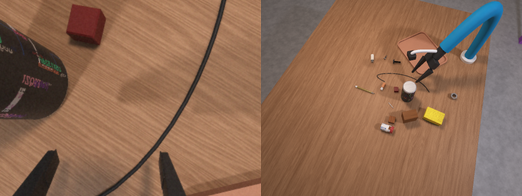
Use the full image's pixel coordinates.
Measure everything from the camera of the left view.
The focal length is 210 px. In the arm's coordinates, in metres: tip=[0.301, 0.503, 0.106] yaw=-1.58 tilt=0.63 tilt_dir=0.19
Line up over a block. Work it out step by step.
Block: at (86, 24)
Going straight down, the gripper lands at: (123, 146)
Error right in the picture ≈ -0.029 m
Error up in the picture ≈ 0.100 m
Picture right, in the arm's axes = (cos(yaw), sin(yaw)) = (cos(-1.58), sin(-1.58)) = (-0.009, -1.000)
Picture up, in the arm's axes = (-sin(yaw), cos(yaw)) = (1.000, -0.009)
Move = error right · picture right + error up · picture up = -0.029 · (-0.009, -1.000) + 0.100 · (1.000, -0.009) = (0.100, 0.028) m
New position = tip + move = (0.301, 0.503) + (0.100, 0.028) = (0.401, 0.531) m
Length of the move = √(0.100² + 0.028²) = 0.104 m
Lined up already (within 0.02 m)? 0.104 ≥ 0.02, so no
